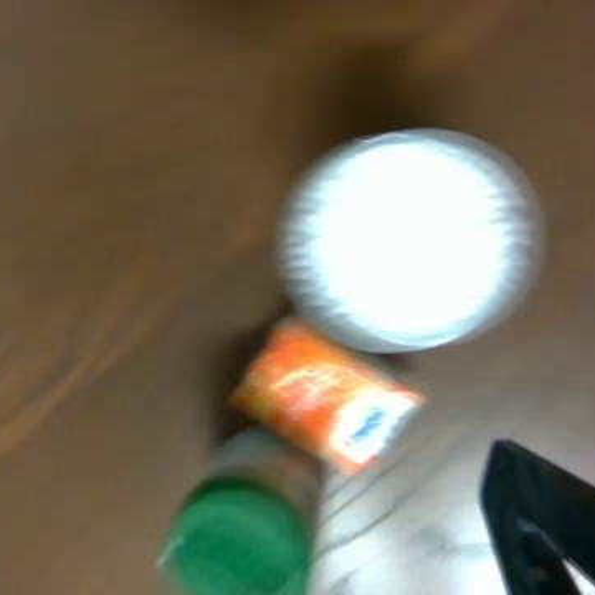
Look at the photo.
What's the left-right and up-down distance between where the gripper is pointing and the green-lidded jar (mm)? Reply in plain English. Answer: The planar move that aligns the end effector with the green-lidded jar is 9 mm to the right and 114 mm down.
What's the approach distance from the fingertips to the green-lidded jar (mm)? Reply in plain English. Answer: The axial distance from the jaws to the green-lidded jar is 85 mm.
